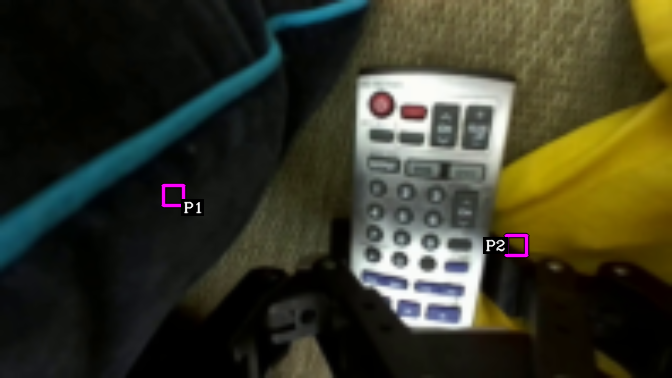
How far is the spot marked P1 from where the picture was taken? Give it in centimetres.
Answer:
6.6 centimeters
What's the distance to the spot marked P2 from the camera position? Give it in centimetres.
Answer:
14.8 centimeters
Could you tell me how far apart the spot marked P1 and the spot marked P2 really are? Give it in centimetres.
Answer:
12.8 centimeters
